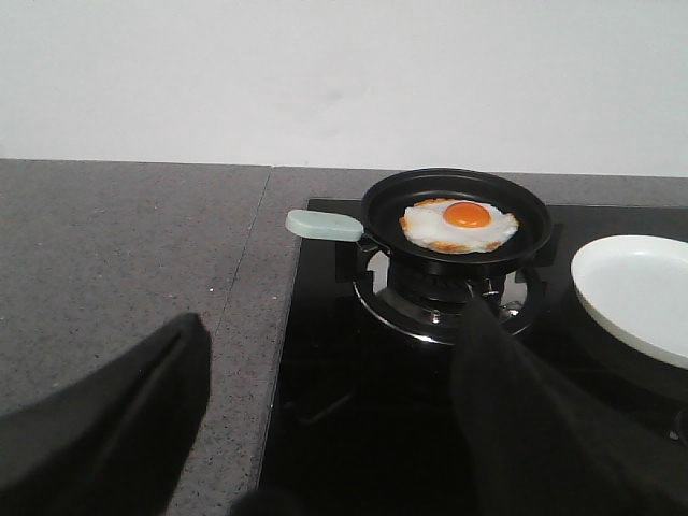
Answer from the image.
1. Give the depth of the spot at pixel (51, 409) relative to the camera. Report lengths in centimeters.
Roughly 7.7cm from the viewpoint.
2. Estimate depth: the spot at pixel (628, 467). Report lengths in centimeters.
Somewhere near 6.9cm.
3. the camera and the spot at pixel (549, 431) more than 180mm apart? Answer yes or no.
No
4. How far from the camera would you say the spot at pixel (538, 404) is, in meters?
Estimated at 0.089m.
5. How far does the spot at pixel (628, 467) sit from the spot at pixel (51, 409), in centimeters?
The distance is about 8.0cm.
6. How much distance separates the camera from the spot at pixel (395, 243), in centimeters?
Depth: 42.8cm.
